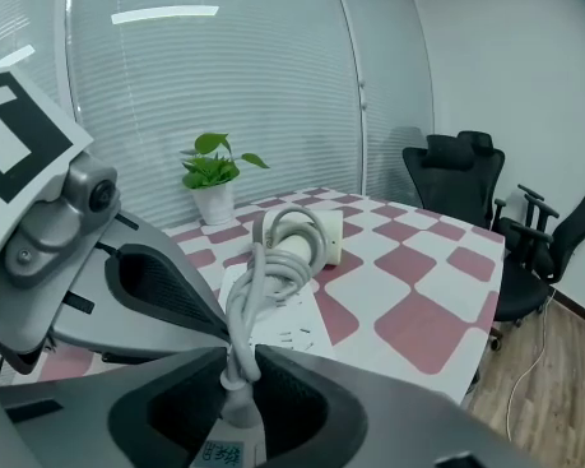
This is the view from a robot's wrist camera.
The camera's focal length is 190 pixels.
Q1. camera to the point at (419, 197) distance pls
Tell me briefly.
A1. Along the camera's viewing axis, the point at (419, 197) is 97.0 cm out.

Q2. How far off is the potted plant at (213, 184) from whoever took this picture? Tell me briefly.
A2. Relative to the camera, the potted plant at (213, 184) sits at a depth of 38.8 cm.

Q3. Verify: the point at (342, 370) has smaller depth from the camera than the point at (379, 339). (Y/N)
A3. Y.

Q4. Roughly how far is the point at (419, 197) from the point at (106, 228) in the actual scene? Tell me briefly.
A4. Straight-line distance, the point at (419, 197) to the point at (106, 228): 120.2 cm.

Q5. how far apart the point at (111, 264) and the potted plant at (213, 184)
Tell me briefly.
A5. The distance separating the point at (111, 264) and the potted plant at (213, 184) is roughly 35.3 cm.

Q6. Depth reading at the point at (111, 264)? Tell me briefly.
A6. The point at (111, 264) appears at a camera distance of 6.8 cm.

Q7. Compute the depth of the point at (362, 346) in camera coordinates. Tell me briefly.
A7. Along the camera's viewing axis, the point at (362, 346) is 15.0 cm out.

